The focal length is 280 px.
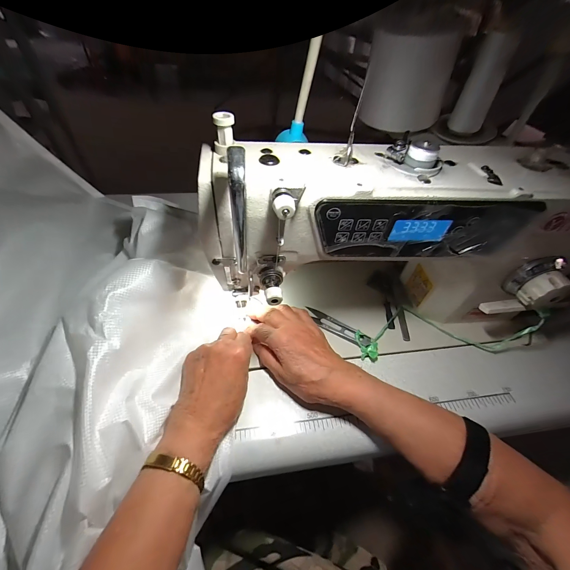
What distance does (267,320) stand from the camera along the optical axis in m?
0.353

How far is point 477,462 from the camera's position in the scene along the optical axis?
0.250 m

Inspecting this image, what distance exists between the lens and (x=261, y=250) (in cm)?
26.2

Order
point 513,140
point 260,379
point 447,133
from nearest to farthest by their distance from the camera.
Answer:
point 260,379 < point 513,140 < point 447,133

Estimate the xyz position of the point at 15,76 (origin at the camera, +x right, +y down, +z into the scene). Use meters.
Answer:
(-1.158, -0.896, 1.187)

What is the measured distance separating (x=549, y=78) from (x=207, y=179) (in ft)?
1.949

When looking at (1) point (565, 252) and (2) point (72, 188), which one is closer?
(1) point (565, 252)

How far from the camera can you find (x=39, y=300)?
318 millimetres

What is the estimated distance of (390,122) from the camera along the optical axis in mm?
515

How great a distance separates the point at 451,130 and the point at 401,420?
1.879 ft

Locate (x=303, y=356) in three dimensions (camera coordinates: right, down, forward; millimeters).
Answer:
(20, 79, 306)

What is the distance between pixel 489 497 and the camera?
9.59 inches

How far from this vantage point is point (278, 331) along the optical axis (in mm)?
323

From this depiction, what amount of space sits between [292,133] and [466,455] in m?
0.359

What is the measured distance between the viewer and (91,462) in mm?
215

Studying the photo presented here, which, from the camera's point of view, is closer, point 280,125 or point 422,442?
point 422,442

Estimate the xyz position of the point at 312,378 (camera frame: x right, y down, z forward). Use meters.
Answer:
(0.029, 0.100, 0.296)

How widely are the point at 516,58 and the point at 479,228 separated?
504 mm

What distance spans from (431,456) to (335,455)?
0.315ft

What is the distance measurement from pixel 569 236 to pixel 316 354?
0.287 metres

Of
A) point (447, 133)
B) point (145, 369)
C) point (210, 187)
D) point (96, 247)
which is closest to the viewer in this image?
point (210, 187)

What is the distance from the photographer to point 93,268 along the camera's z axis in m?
0.411

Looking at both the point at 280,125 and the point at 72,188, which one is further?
the point at 280,125
